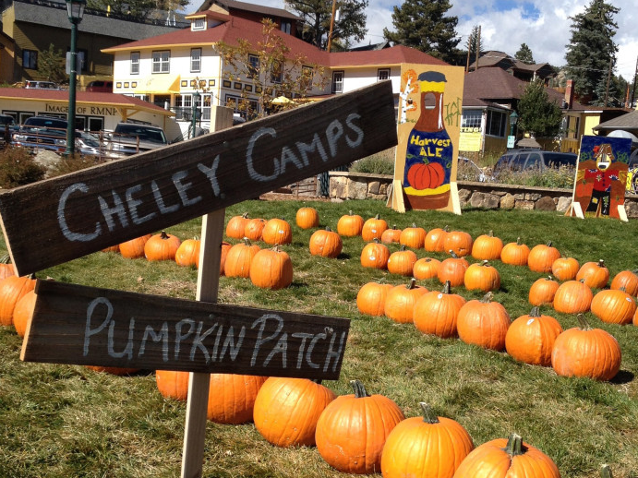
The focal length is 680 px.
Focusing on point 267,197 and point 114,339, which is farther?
point 267,197

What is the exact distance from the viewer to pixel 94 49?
6160 centimetres

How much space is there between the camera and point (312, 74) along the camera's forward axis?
29455 mm

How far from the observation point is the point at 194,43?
142ft

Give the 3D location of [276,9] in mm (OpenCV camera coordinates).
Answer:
(-3483, -18819, 55611)

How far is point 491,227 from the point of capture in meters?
12.1

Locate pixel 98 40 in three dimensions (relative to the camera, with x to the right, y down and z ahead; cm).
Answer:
(-2006, -1809, 6172)

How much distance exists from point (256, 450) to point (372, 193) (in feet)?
39.8

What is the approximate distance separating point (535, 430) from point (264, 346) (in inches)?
95.1

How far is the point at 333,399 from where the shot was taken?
4160 millimetres

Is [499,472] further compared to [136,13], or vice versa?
[136,13]

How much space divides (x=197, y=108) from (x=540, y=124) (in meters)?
23.0

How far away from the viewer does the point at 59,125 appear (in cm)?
3341

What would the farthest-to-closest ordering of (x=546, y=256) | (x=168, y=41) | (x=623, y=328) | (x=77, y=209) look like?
(x=168, y=41) > (x=546, y=256) > (x=623, y=328) > (x=77, y=209)

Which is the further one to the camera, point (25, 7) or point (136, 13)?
point (136, 13)

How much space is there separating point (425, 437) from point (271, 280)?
4222 millimetres

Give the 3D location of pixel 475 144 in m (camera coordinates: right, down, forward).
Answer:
(10.02, -6.08, 43.48)

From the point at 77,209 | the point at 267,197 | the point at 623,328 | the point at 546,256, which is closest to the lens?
the point at 77,209

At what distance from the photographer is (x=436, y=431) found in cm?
348

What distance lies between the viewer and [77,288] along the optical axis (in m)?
2.08

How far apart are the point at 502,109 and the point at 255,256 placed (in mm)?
40934

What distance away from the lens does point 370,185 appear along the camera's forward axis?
1565 centimetres

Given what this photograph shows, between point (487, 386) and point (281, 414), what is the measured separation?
5.82 ft
